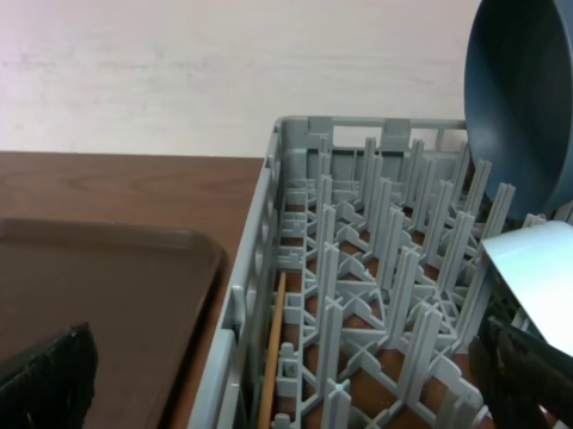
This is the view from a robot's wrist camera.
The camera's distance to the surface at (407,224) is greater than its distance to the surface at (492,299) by 7 inches.
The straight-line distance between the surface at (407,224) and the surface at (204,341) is 10 inches.
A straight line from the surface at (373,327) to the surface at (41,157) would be 23 inches long.
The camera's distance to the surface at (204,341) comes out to 12 inches.
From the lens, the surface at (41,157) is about 24 inches away.
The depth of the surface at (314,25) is 20 inches.
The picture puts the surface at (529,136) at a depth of 15 inches.
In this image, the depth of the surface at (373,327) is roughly 12 inches.
